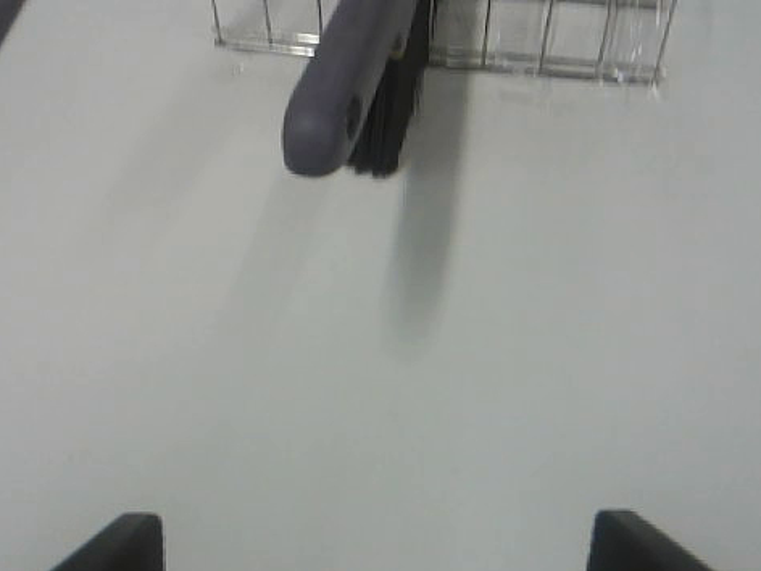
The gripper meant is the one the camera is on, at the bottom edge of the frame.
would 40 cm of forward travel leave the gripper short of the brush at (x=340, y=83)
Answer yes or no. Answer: No
